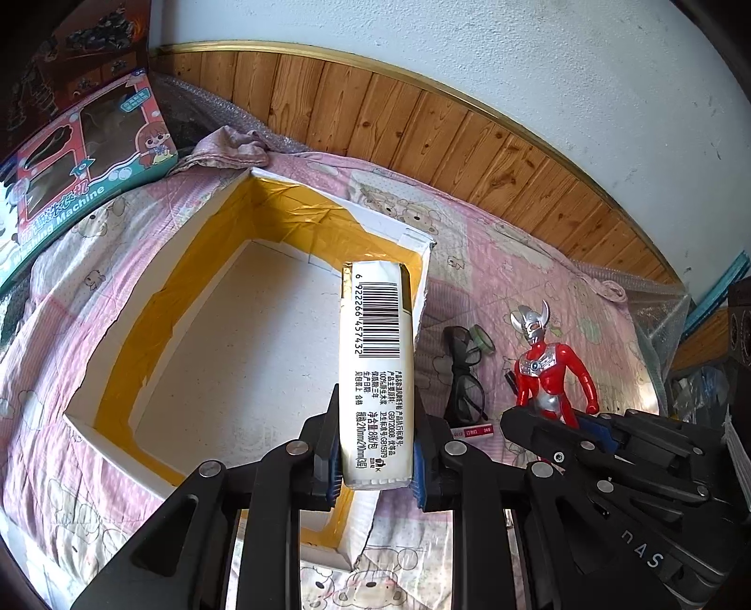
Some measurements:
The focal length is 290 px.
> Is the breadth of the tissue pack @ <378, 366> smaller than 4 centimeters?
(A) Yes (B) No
A
